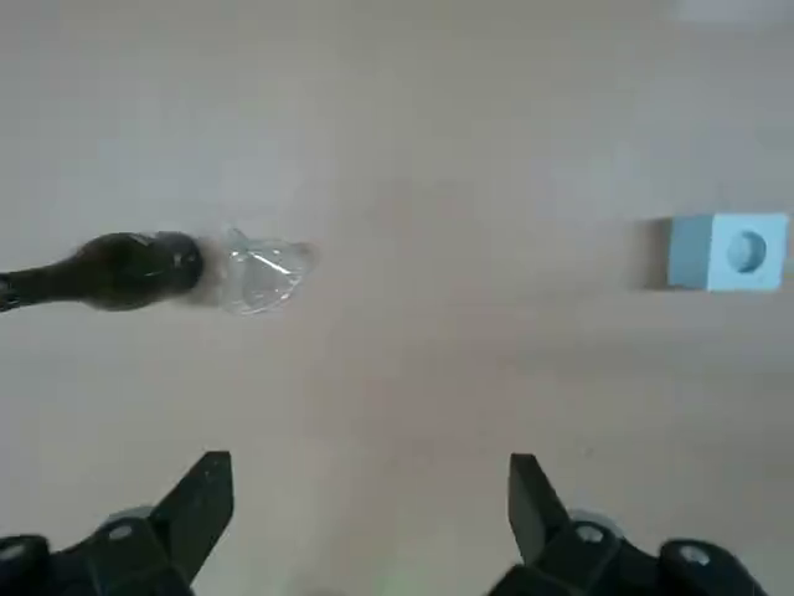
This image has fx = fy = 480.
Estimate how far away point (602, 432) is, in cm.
68.0
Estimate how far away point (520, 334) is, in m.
0.658
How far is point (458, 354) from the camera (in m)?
0.661
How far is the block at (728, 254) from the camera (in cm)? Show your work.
True size: about 9.1 cm
Opposite edges: (728, 214), (728, 291)
Apparent size = 291 - 214 = 77 px
Distance = focal length * true size / apparent size = 480 * 9.1 / 77 = 56.7 cm
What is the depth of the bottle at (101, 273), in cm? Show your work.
True size: about 7.6 cm
Opposite edges: (101, 236), (102, 308)
Apparent size = sqrt((102 - 101)^2 + (308 - 236)^2) = 72 px
Distance = focal length * true size / apparent size = 480 * 7.6 / 72 = 50.7 cm
